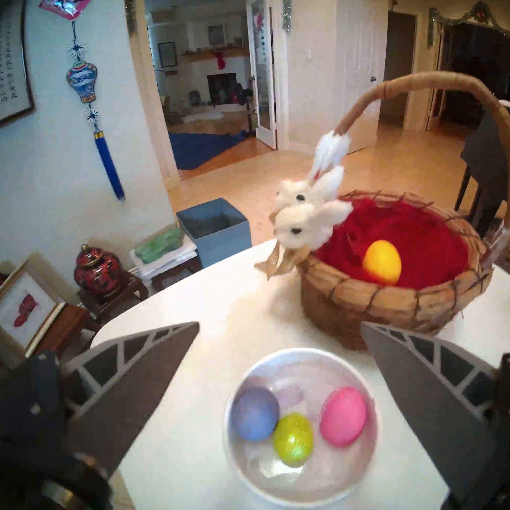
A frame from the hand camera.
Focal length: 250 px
Can I get the width of the white plush bunny seen at (306, 223) in meters?
0.063 m

Need depth of the purple egg seen at (255, 410) from the camera. (Unit: meters)
0.204 m

